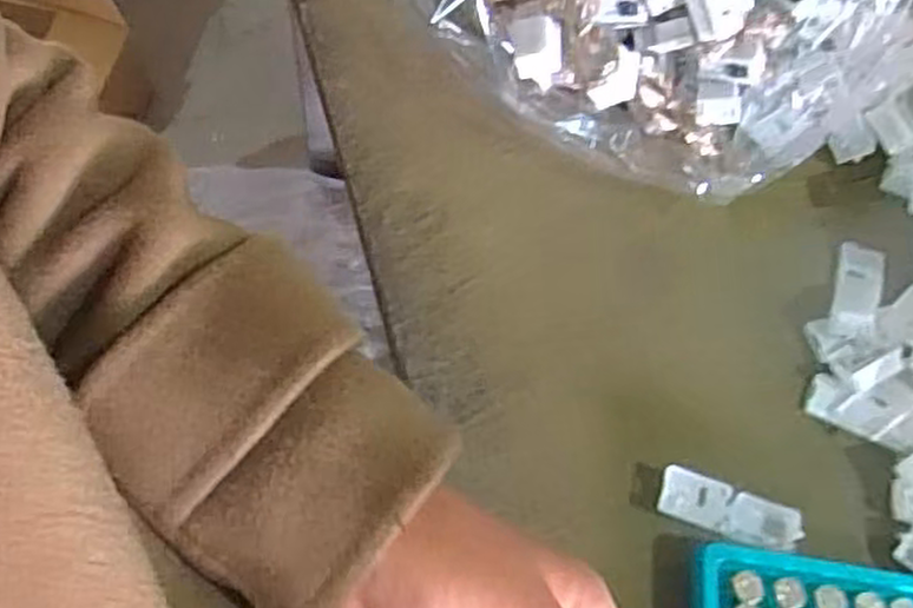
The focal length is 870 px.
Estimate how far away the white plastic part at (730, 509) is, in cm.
35.8
